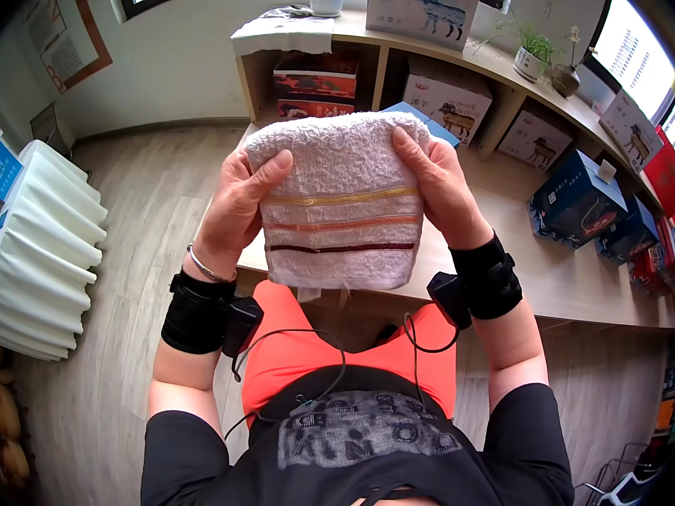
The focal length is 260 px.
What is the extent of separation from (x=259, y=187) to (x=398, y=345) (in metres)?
0.495

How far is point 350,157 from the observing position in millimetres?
211

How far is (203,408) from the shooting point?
22.8cm

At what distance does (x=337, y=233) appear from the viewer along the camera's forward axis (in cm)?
24.8

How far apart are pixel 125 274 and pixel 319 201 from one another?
1.466 meters

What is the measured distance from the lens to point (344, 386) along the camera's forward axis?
0.385m

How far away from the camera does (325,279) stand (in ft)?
0.896

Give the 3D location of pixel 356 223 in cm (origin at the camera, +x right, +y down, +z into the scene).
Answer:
(1.8, -2.8, 24.7)

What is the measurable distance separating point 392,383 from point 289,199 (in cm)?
37.9

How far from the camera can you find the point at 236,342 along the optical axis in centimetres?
25.1

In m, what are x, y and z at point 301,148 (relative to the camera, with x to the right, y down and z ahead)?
(-0.029, -0.085, 0.196)

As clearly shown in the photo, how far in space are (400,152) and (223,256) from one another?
192 mm

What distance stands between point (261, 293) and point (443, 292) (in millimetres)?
497

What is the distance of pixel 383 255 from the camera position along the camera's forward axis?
0.258 m

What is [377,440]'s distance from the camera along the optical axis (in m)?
0.211

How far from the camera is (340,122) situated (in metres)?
0.198

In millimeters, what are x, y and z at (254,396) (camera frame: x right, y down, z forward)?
(-161, 282, 432)

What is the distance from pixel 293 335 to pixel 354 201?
382mm
